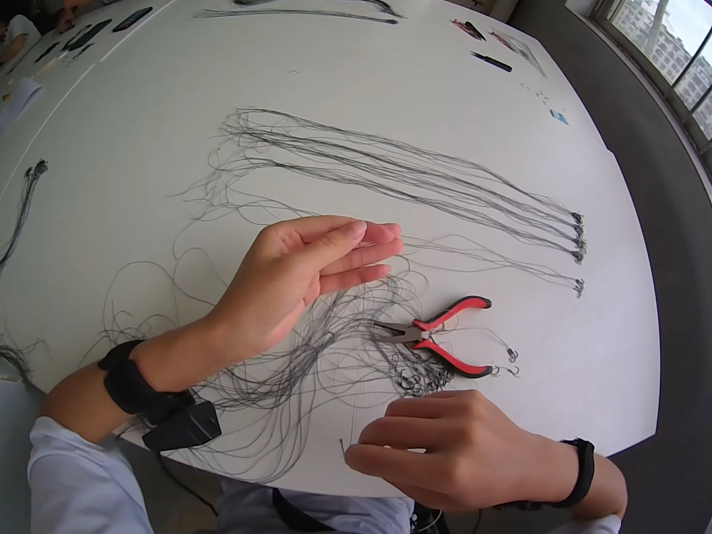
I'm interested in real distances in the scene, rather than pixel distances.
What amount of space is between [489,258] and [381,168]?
0.16 meters

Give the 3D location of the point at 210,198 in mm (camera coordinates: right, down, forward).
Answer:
(-150, -71, 284)

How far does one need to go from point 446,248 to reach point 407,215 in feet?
0.17

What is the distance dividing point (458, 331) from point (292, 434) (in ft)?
0.58

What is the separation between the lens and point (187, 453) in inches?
7.79

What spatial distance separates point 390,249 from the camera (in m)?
0.22

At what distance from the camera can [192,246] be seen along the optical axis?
0.873ft

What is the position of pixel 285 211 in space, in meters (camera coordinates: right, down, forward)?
(-0.069, -0.055, 0.289)

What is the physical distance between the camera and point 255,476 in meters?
0.20

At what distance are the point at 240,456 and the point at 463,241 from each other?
30.3 cm

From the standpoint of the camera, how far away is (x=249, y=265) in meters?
0.18

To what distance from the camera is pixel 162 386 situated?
0.16 metres

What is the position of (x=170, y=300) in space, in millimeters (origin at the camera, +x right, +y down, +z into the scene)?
(-170, 32, 241)

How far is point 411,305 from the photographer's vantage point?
279 millimetres

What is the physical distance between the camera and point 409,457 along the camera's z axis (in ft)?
0.41

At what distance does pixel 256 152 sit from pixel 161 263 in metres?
0.16

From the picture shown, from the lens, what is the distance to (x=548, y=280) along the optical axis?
31.8 cm

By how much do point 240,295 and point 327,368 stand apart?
115 mm
